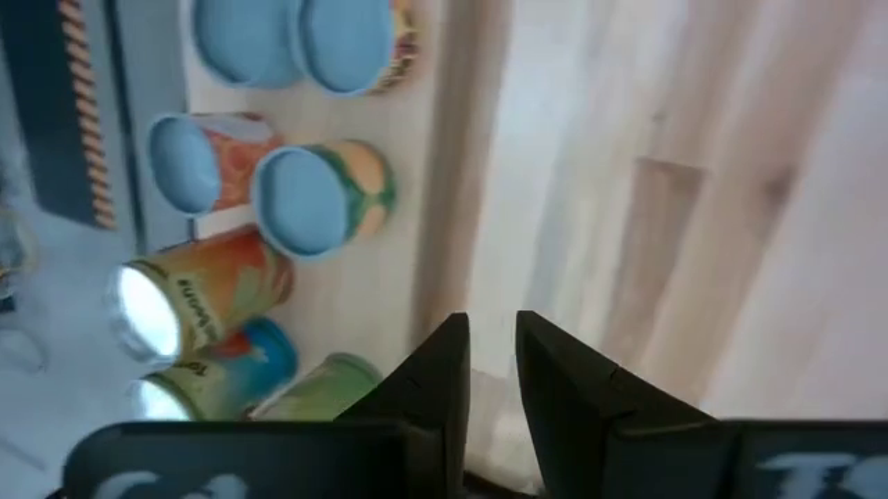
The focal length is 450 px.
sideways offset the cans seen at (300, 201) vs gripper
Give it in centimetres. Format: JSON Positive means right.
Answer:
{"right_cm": -9.5}
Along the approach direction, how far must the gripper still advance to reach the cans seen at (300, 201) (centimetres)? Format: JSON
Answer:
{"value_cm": 15.5}
